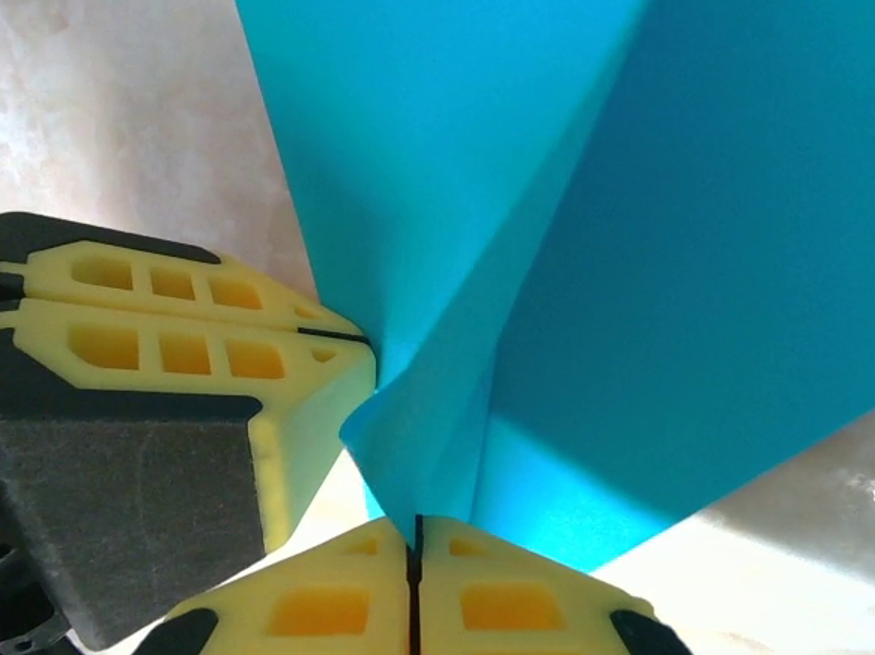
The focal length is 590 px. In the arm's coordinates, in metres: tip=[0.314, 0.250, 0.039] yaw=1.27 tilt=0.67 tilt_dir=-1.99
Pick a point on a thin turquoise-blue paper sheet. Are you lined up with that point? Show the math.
Thin turquoise-blue paper sheet: pixel (591, 182)
Going straight down, the gripper lands at: (482, 486)
Offset right in the picture ≈ 0.011 m
Offset up in the picture ≈ 0.055 m
Picture right, in the arm's axes = (cos(yaw), sin(yaw)) = (cos(1.27), sin(1.27)) = (0.296, 0.955)
Picture up, in the arm's axes = (-sin(yaw), cos(yaw)) = (-0.955, 0.296)
Move = offset right * picture right + offset up * picture up = 0.011 * (0.296, 0.955) + 0.055 * (-0.955, 0.296) = (-0.049, 0.027) m
Goal = tip + move = (0.314, 0.250) + (-0.049, 0.027) = (0.265, 0.277) m
Distance to move = sqrt((-0.049)^2 + 0.027^2) = 0.056 m
Lined up (within 0.02 m)? 0.056 >= 0.02, so no
